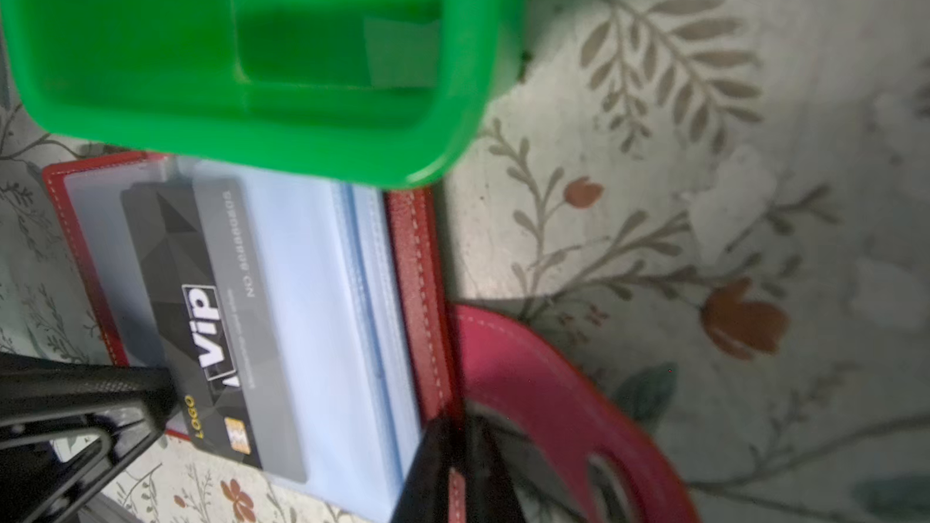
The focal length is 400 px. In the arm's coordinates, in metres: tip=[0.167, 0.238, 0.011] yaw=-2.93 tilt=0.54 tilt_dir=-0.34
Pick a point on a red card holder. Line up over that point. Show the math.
Red card holder: at (481, 359)
Where the gripper would land: (456, 438)
Offset right in the picture ≈ 0.007 m
Offset up in the picture ≈ 0.021 m
Picture right, in the arm's axes = (cos(yaw), sin(yaw)) = (cos(-2.93), sin(-2.93)) = (-0.978, -0.210)
Picture up, in the arm's axes = (-sin(yaw), cos(yaw)) = (0.210, -0.978)
Move = offset right × picture right + offset up × picture up = 0.007 × (-0.978, -0.210) + 0.021 × (0.210, -0.978) = (-0.002, -0.022) m
Target = tip + move = (0.167, 0.238) + (-0.002, -0.022) = (0.165, 0.216) m
Length of the move = √((-0.002)² + (-0.022)²) = 0.022 m
Lined up before the move (within 0.02 m)? 0.022 ≥ 0.02, so no
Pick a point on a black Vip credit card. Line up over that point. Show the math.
Black Vip credit card: at (207, 296)
Where the gripper would land: (456, 438)
Offset right in the picture ≈ -0.076 m
Offset up in the picture ≈ 0.023 m
Picture right, in the arm's axes = (cos(yaw), sin(yaw)) = (cos(-2.93), sin(-2.93)) = (-0.978, -0.210)
Picture up, in the arm's axes = (-sin(yaw), cos(yaw)) = (0.210, -0.978)
Move = offset right × picture right + offset up × picture up = -0.076 × (-0.978, -0.210) + 0.023 × (0.210, -0.978) = (0.079, -0.007) m
Target = tip + move = (0.167, 0.238) + (0.079, -0.007) = (0.246, 0.231) m
Length of the move = √(0.079² + (-0.007)²) = 0.079 m
Lined up before the move (within 0.02 m)? 0.079 ≥ 0.02, so no
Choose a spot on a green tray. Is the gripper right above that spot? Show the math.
Green tray: at (336, 68)
Where the gripper would land: (456, 438)
Offset right in the picture ≈ -0.029 m
Offset up in the picture ≈ 0.081 m
Picture right, in the arm's axes = (cos(yaw), sin(yaw)) = (cos(-2.93), sin(-2.93)) = (-0.978, -0.210)
Picture up, in the arm's axes = (-sin(yaw), cos(yaw)) = (0.210, -0.978)
Move = offset right × picture right + offset up × picture up = -0.029 × (-0.978, -0.210) + 0.081 × (0.210, -0.978) = (0.045, -0.073) m
Target = tip + move = (0.167, 0.238) + (0.045, -0.073) = (0.212, 0.165) m
Length of the move = √(0.045² + (-0.073)²) = 0.086 m
Lined up (within 0.02 m)? 0.086 ≥ 0.02, so no
